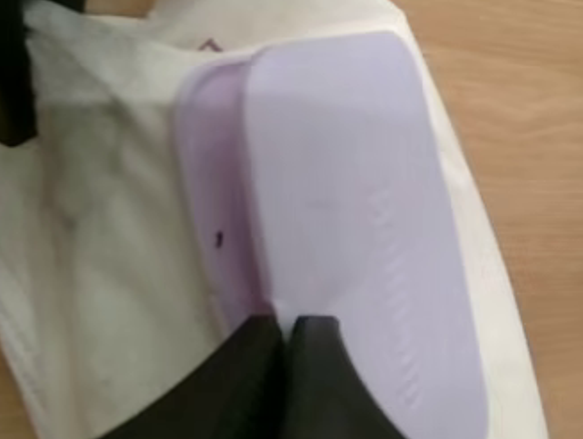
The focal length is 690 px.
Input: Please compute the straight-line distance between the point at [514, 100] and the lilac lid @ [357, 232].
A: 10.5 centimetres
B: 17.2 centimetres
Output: B
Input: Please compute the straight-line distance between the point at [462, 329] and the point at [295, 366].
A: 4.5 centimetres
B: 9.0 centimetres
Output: A
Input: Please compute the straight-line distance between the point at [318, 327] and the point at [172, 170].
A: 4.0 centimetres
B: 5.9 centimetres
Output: A
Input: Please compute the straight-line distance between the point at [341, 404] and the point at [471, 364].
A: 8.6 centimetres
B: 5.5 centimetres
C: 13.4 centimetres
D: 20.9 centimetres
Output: B
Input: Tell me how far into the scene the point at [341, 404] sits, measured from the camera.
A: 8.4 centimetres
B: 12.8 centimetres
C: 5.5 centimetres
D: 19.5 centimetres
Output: A
